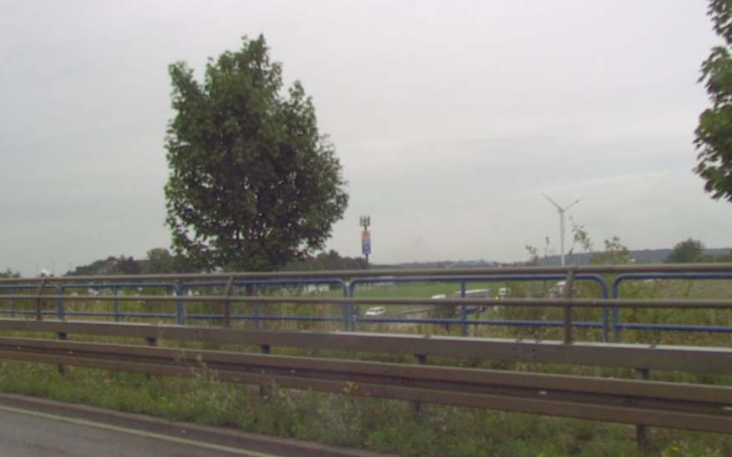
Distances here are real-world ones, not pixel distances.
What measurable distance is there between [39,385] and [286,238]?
359 inches

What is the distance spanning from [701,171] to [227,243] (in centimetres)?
1022

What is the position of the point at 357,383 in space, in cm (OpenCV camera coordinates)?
(-8, 132, 728)

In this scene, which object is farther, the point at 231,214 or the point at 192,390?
the point at 231,214

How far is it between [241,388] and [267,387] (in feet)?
1.33

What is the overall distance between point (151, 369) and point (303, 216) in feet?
34.3

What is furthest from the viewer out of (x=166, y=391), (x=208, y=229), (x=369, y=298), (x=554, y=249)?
(x=208, y=229)

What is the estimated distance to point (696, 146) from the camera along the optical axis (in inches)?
439

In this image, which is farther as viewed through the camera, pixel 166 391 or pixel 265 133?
pixel 265 133

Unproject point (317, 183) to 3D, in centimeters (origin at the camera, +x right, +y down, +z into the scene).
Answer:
(-108, -94, 1850)

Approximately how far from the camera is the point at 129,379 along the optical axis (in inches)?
391

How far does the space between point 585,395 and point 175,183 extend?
14808mm

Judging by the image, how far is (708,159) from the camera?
12.4 metres

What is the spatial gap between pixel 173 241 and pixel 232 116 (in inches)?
121

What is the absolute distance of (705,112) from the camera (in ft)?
40.2

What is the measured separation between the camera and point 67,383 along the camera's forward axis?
987cm

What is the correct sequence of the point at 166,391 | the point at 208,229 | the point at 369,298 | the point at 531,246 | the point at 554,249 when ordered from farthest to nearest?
the point at 208,229 > the point at 531,246 > the point at 554,249 > the point at 166,391 > the point at 369,298

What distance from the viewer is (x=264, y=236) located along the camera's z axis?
60.3ft

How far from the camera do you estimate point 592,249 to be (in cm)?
1156

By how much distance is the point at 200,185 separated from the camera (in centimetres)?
1945

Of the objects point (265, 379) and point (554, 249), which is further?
point (554, 249)

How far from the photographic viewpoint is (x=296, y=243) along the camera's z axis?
18906 millimetres

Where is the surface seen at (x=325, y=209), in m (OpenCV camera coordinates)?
(-0.94, -0.41, 18.85)
